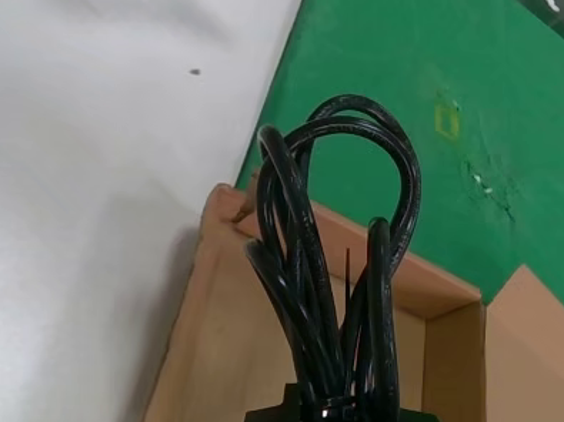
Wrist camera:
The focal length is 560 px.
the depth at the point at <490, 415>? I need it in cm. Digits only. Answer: 34.9
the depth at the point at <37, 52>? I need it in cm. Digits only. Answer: 34.5
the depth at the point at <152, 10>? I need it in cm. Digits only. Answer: 40.3
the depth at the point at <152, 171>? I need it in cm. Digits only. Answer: 35.2
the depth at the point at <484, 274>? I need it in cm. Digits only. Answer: 47.8
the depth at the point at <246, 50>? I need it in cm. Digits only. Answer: 43.6
